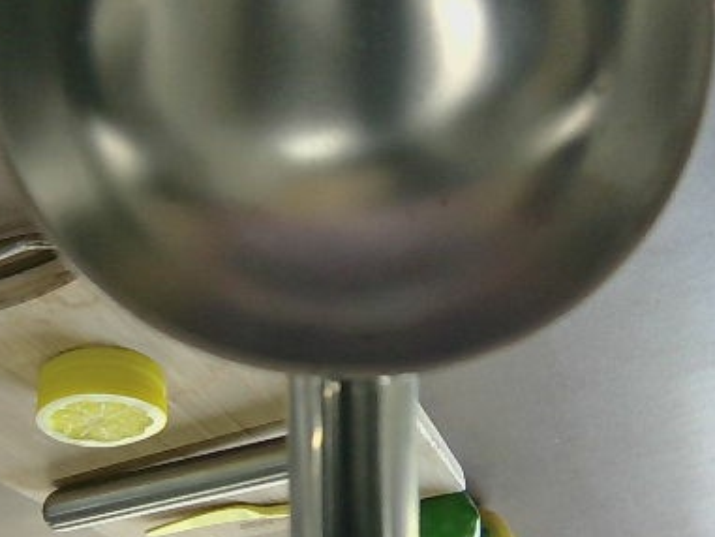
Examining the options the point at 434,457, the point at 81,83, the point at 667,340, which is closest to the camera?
the point at 81,83

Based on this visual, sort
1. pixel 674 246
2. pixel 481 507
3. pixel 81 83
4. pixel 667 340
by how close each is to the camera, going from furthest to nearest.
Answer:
pixel 481 507 > pixel 667 340 > pixel 674 246 > pixel 81 83

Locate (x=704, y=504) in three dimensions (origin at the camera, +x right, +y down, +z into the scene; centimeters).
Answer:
(26.8, 18.3, 70.4)

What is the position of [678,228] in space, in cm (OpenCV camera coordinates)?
(13.6, -1.7, 38.6)

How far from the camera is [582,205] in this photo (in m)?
0.099

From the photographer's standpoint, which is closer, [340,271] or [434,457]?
[340,271]

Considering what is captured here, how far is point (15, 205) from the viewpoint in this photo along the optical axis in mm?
317

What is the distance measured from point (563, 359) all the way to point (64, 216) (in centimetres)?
40.8

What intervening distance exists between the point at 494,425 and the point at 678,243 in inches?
7.26

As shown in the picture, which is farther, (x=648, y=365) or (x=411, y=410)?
(x=648, y=365)

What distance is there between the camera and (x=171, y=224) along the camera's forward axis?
0.095m

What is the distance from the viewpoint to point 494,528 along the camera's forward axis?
615 millimetres

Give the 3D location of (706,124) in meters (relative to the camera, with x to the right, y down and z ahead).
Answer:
(0.127, -0.053, 0.332)

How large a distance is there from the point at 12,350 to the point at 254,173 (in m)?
0.313

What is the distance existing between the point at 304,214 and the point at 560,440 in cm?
50.4

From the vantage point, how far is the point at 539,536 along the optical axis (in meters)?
0.733

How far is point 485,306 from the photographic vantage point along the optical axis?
99 mm

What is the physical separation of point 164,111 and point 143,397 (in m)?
0.310

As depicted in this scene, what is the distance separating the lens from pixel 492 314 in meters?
0.100

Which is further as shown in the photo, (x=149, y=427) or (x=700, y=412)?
(x=700, y=412)

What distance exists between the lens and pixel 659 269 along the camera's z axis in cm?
41.2

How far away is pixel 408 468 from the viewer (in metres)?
0.104
